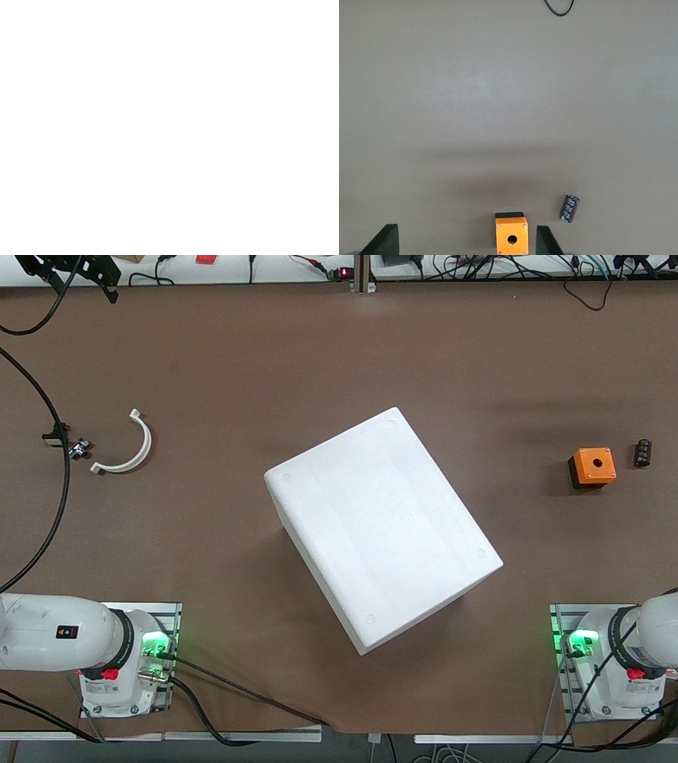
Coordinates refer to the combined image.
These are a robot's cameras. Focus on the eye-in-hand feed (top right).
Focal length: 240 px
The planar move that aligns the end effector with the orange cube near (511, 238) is 0.076 metres right and 0.197 metres down.
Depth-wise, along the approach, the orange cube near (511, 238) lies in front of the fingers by 0.359 metres.
